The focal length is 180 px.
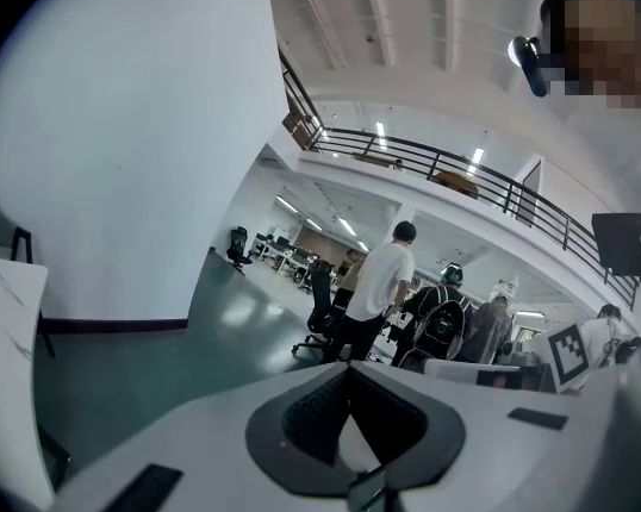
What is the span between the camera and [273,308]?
2815 millimetres

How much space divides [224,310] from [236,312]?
155mm

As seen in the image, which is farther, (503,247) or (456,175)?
(456,175)

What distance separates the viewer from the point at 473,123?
2.473 m

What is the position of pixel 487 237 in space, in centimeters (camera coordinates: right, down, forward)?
(231.0, -31.5, 190.7)

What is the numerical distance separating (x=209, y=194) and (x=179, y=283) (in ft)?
2.285

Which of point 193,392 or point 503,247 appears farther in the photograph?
point 503,247

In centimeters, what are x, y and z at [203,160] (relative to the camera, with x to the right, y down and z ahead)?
(-77.6, -63.3, 104.4)

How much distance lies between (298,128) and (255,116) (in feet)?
9.143

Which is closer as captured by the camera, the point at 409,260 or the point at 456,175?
the point at 409,260

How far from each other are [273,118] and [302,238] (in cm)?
482.5

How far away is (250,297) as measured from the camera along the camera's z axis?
9.294ft

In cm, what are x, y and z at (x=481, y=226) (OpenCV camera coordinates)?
(225.0, -47.0, 196.7)

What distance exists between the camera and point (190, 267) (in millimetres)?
1257

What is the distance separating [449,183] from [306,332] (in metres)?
3.294

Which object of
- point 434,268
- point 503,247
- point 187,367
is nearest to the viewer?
point 187,367

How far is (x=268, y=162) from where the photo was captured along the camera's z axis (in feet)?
13.802

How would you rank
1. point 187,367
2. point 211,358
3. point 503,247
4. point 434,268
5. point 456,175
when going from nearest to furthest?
point 187,367 < point 211,358 < point 503,247 < point 456,175 < point 434,268

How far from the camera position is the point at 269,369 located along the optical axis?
140.9cm

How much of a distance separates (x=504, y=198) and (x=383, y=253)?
105.28 inches

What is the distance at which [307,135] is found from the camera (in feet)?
12.136

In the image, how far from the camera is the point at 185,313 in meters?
1.327

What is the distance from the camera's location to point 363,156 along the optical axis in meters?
3.143
